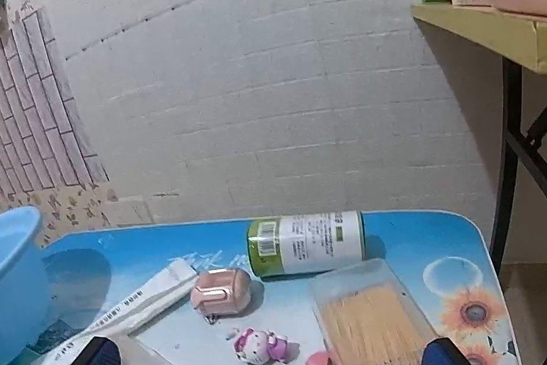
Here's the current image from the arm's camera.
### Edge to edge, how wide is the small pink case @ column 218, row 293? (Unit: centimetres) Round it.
5 centimetres

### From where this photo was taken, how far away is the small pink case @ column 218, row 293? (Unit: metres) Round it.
0.27 metres

